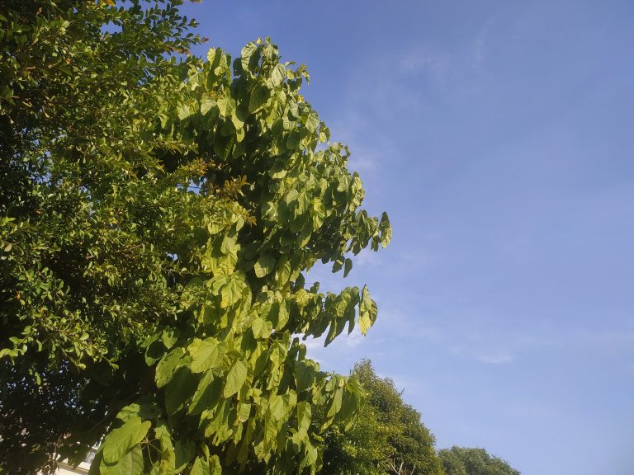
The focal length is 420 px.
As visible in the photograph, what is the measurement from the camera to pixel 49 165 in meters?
3.05

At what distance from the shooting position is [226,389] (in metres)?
3.46

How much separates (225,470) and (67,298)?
10.9 ft

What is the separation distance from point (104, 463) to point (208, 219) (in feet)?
7.35

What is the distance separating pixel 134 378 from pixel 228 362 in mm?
1820

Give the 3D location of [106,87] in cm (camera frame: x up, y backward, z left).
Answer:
(111, -308, 156)

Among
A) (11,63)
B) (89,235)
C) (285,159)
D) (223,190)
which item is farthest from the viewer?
(285,159)

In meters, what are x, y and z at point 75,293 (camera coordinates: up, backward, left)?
(-0.46, -3.36, 1.95)

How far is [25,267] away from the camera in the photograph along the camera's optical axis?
9.16 ft

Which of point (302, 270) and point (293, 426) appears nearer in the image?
point (293, 426)

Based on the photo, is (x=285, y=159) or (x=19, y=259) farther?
(x=285, y=159)

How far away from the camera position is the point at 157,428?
11.8ft

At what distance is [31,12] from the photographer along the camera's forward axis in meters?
2.86

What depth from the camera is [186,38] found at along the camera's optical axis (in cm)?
351

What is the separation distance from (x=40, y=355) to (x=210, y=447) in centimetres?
220

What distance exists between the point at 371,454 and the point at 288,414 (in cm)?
876

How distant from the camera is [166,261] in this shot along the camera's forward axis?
12.8 feet

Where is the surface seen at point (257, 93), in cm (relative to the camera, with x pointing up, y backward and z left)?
(173, -498, 71)

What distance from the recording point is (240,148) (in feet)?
17.4

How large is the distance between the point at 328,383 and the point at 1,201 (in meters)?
3.65

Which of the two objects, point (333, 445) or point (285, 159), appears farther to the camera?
point (333, 445)

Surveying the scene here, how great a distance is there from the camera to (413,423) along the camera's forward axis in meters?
26.6

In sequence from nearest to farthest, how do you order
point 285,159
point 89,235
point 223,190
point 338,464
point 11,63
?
point 11,63
point 89,235
point 223,190
point 285,159
point 338,464
